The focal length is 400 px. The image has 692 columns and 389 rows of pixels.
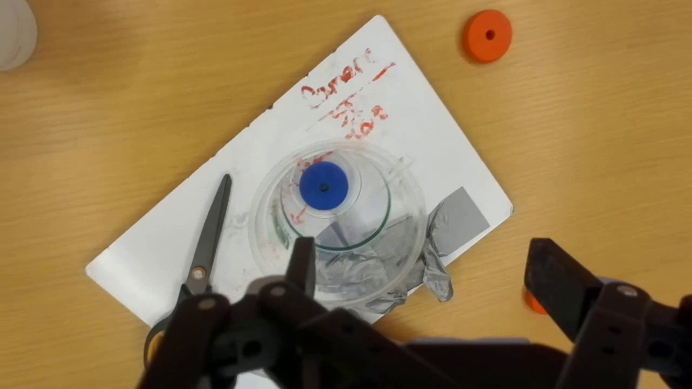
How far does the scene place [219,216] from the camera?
0.306 m

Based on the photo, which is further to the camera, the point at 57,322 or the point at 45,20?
the point at 57,322

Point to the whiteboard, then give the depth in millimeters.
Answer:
[162,238], 310 millimeters

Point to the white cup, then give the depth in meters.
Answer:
[16,35], 0.247 meters

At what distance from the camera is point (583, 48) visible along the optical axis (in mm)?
318

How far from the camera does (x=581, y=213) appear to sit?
35.9 centimetres

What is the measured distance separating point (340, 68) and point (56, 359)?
33.5 centimetres

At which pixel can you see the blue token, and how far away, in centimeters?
(323, 185), 30.5 centimeters

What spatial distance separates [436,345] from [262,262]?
0.819 feet

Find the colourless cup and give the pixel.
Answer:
(414, 199)

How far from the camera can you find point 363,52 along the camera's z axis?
0.956 ft

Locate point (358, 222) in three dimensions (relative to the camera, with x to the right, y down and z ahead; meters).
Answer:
(0.009, 0.021, 0.325)

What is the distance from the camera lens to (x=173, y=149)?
0.299 meters

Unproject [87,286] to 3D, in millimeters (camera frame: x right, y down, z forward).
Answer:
(-209, 72, 319)

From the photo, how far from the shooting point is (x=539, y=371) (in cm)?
8.7

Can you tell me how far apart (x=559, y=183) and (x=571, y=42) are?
0.116 metres

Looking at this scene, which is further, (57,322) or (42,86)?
(57,322)

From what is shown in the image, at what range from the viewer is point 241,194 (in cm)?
30.8

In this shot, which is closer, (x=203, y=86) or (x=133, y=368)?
(x=203, y=86)

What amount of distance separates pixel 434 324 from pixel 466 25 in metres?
0.261

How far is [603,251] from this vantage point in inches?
14.69
